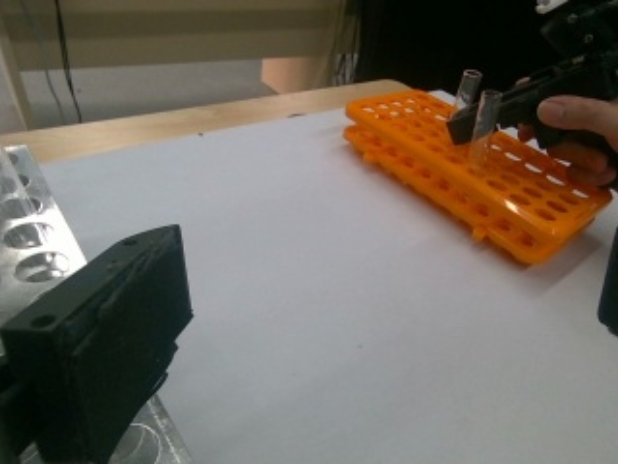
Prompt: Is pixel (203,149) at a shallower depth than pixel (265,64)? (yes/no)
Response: Yes

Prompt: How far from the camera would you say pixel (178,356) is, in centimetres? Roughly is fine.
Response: 24 centimetres

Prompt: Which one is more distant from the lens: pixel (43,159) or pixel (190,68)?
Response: Pixel (190,68)

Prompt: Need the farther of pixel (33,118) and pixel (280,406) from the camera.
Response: Pixel (33,118)

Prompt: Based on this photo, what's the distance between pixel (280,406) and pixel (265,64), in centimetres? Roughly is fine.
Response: 235 centimetres

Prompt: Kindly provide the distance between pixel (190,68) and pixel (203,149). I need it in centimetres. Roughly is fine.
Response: 223 centimetres

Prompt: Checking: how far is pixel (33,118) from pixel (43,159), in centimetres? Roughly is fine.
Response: 129 centimetres

